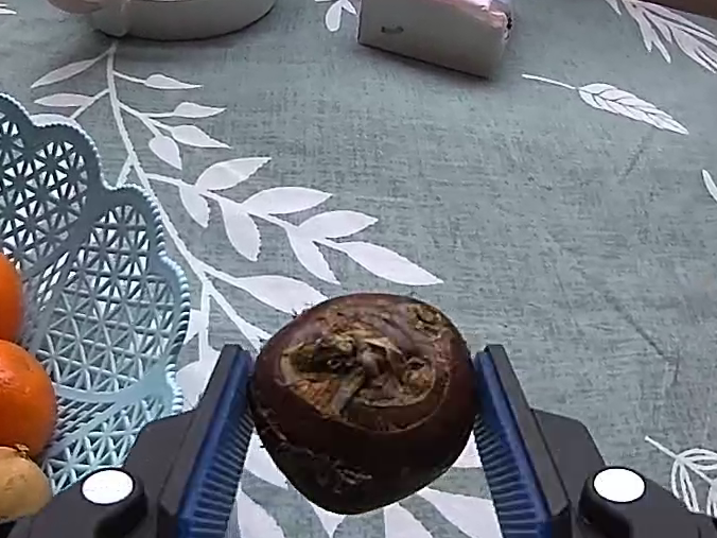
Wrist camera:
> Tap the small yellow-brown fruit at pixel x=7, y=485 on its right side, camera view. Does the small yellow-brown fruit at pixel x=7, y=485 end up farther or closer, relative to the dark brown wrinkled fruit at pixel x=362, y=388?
farther
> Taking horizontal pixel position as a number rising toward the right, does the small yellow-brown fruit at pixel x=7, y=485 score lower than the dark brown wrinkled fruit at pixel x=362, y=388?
yes
